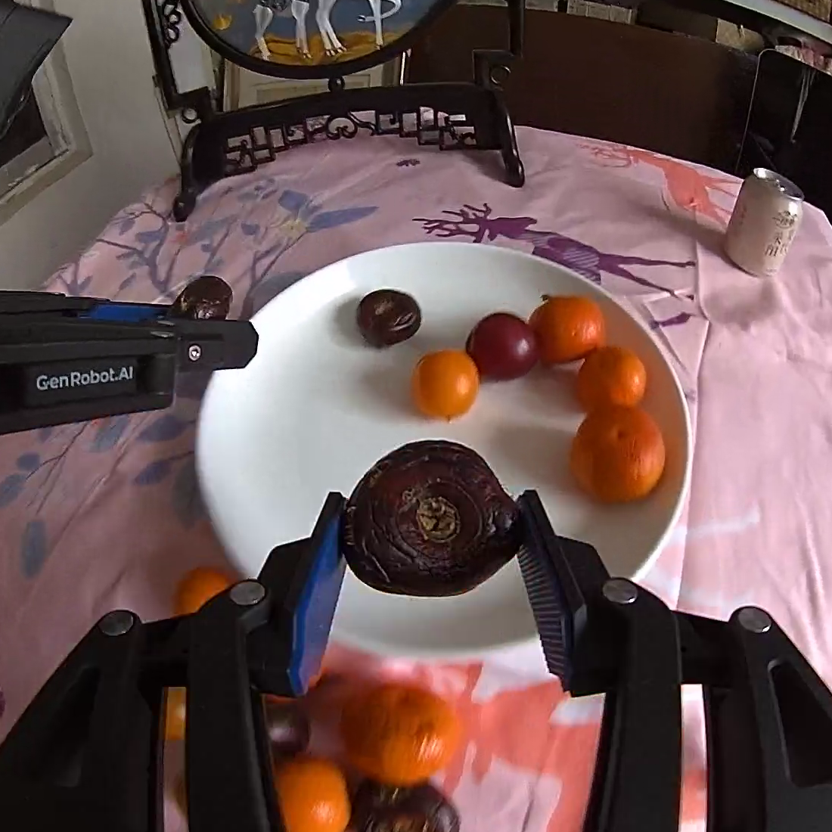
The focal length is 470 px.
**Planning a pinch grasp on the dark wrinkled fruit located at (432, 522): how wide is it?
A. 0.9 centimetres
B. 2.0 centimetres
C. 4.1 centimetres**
C.

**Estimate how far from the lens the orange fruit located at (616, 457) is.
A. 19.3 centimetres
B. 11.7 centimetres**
A.

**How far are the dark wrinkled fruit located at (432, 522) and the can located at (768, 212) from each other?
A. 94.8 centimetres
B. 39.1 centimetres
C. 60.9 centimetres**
B.

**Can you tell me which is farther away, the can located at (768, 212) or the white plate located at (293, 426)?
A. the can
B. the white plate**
A.

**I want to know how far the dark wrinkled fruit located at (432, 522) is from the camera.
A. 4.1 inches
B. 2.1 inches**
A.

